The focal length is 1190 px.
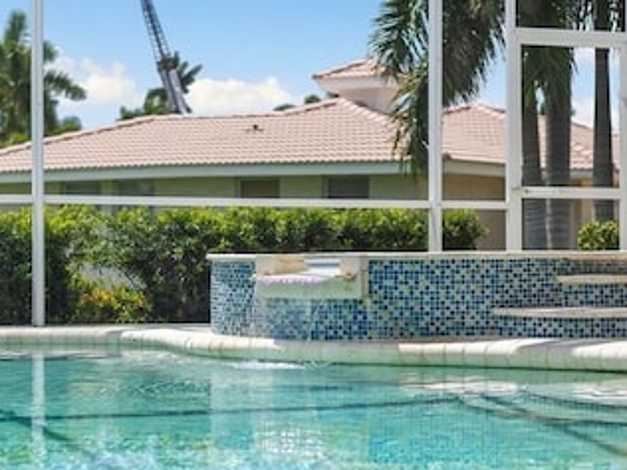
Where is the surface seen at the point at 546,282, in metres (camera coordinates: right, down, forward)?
(1.82, 0.37, 9.30)

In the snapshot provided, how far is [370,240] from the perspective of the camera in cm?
1287

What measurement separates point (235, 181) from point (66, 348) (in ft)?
42.3

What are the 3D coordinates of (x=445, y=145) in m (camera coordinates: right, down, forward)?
(2.45, -1.66, 22.18)

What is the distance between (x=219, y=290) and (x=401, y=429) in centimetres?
415

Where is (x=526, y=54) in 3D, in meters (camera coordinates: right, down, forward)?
(2.57, -2.18, 14.45)

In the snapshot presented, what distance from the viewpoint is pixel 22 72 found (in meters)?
45.7

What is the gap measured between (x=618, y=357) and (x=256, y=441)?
325cm

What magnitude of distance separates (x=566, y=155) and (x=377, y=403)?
10750mm

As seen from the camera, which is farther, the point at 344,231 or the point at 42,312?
the point at 344,231

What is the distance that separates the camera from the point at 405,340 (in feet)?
29.5

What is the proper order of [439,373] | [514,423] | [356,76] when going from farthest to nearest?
[356,76] > [439,373] > [514,423]

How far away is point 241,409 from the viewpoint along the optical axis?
647 cm

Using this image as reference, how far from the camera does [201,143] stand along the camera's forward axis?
24129mm

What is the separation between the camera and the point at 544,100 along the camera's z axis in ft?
52.0

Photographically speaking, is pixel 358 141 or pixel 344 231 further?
pixel 358 141

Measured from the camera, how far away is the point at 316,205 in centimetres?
1087

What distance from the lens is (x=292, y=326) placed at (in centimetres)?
920

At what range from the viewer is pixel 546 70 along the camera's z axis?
14.4 m

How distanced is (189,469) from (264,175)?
1727cm

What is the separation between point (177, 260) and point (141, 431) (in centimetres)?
589

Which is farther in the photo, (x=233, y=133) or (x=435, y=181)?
(x=233, y=133)

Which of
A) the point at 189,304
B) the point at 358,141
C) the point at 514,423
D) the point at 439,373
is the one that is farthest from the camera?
the point at 358,141
